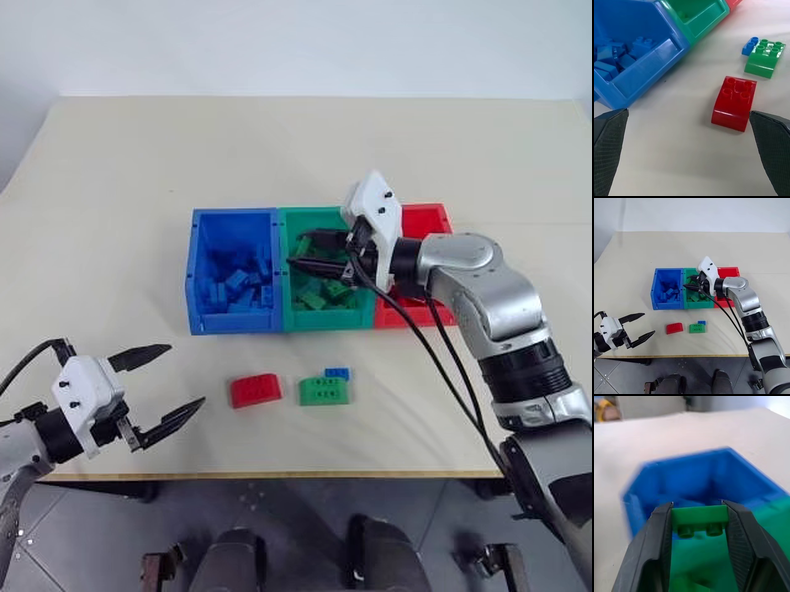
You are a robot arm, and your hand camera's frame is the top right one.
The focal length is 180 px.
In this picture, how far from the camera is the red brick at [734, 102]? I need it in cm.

16.6 cm

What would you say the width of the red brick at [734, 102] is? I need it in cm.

3.1 cm

